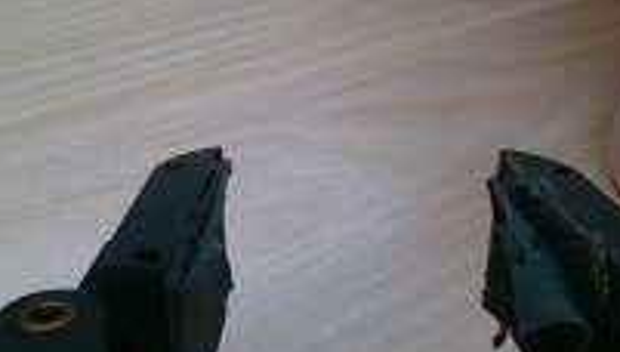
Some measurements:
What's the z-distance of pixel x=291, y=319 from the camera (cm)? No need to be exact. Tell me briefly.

Roughly 16 cm.

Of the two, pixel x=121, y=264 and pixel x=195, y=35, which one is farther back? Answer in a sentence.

The farther one is pixel x=195, y=35.

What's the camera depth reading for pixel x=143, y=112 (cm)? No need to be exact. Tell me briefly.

19 cm from the camera.

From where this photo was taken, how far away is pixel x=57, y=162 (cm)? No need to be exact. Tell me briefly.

18 cm.

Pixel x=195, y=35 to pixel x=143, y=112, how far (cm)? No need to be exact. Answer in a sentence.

I'd say 3 cm.

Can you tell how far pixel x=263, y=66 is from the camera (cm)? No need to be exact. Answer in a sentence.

I'd say 20 cm.

